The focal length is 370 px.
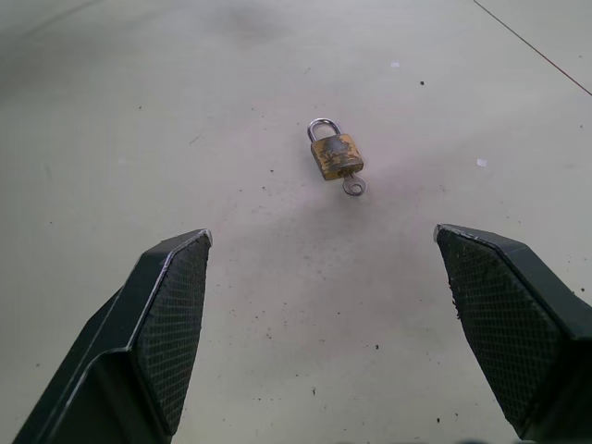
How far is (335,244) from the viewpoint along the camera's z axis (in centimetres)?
18.7

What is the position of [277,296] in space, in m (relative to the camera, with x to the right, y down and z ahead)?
(-0.006, 0.035, 0.173)

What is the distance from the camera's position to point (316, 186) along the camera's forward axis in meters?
0.207

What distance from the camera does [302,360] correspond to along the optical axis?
0.507 feet

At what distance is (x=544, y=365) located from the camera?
0.201 ft

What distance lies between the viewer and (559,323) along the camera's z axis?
0.194ft

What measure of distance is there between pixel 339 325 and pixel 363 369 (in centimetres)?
2.2

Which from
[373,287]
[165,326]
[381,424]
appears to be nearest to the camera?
[165,326]

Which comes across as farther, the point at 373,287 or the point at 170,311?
the point at 373,287

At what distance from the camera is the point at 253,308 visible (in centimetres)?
16.9

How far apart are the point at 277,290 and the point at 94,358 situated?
0.121 m

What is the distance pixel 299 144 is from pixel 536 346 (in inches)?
6.98

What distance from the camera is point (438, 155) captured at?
21.2cm

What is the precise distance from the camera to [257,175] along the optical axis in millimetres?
212

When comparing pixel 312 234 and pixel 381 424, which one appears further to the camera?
pixel 312 234

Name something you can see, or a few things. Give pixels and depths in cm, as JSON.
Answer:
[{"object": "padlock", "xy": [335, 155], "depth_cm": 20.5}]

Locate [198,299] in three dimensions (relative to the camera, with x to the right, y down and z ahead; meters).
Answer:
(-0.023, 0.019, 0.089)

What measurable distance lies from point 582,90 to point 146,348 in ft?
0.981
